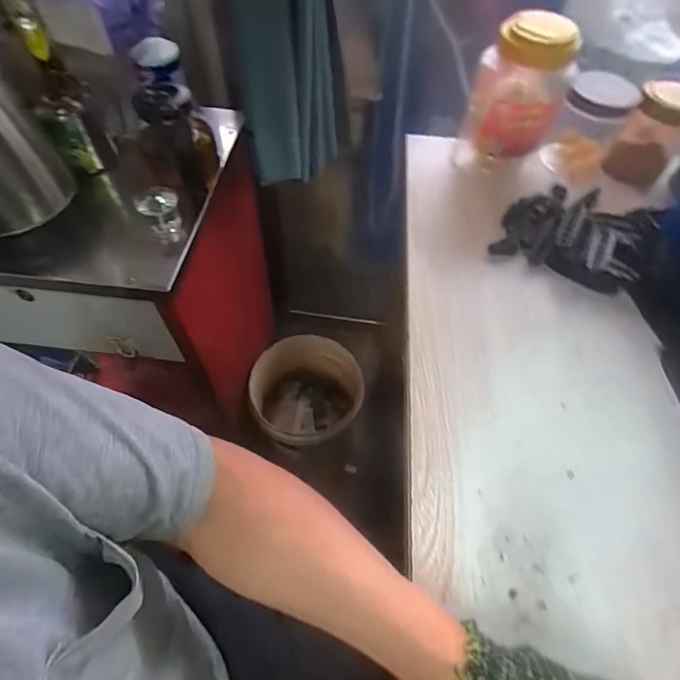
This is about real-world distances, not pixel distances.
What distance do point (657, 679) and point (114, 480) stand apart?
0.383m

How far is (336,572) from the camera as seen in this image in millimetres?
279

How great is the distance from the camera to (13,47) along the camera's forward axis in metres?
0.552

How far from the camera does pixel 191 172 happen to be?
565 mm

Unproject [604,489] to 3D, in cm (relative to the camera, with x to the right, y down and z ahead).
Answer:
(22.4, 12.7, 36.1)

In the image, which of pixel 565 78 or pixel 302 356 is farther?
pixel 302 356

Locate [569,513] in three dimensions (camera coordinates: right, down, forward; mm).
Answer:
(190, 144, 352)

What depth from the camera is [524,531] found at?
342mm

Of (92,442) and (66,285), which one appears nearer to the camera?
(92,442)

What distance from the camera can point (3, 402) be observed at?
213 millimetres

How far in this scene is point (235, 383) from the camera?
1036 mm

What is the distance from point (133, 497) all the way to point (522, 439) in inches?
12.51

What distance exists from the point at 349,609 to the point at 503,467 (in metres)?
0.182

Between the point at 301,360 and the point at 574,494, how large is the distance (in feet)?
2.596

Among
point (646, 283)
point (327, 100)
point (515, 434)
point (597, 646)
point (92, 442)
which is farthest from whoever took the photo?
point (327, 100)

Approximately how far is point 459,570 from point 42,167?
61.3 centimetres

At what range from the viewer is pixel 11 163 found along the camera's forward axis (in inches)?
19.16

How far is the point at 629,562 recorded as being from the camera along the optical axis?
13.06 inches

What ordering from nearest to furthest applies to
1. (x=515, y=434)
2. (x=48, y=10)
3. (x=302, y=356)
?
(x=515, y=434) < (x=48, y=10) < (x=302, y=356)

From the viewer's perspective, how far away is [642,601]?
1.045 ft

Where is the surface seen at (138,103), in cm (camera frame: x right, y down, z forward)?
(-24.6, -28.8, 53.0)

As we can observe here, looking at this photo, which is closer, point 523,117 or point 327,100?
point 523,117

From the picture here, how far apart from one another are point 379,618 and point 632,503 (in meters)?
0.245
